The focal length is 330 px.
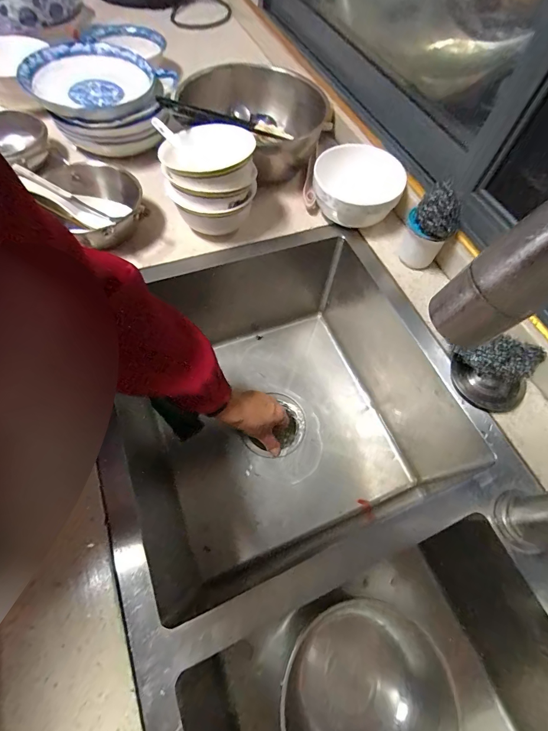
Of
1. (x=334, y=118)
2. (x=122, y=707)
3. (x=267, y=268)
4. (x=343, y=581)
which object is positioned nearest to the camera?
(x=122, y=707)

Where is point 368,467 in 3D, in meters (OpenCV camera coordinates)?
(0.151, 0.163, 0.515)

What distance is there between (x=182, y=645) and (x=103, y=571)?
0.09 metres

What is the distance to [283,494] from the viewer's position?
0.49 meters

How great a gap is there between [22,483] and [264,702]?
0.37 m

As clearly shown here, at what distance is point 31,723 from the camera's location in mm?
231

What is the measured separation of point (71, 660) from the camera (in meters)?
0.25

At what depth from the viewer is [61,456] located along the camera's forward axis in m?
0.30

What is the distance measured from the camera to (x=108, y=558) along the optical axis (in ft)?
0.94

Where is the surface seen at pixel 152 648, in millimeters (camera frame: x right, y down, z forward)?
(-96, 227, 261)

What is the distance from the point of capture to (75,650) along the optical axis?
0.25 metres

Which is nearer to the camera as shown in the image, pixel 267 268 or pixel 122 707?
pixel 122 707

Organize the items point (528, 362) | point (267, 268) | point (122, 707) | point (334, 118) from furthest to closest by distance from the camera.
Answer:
1. point (334, 118)
2. point (267, 268)
3. point (528, 362)
4. point (122, 707)

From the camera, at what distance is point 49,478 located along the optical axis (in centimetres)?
29.7

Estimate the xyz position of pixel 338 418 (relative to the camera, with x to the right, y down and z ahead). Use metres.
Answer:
(0.111, 0.091, 0.552)

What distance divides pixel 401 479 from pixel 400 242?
1.182 feet

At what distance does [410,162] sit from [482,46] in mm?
290

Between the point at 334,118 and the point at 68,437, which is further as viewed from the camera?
the point at 334,118

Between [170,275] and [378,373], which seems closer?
[170,275]

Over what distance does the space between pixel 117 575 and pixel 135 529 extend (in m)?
0.04

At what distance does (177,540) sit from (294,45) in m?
0.95

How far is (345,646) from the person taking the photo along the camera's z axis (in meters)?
0.41

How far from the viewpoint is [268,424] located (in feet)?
1.54
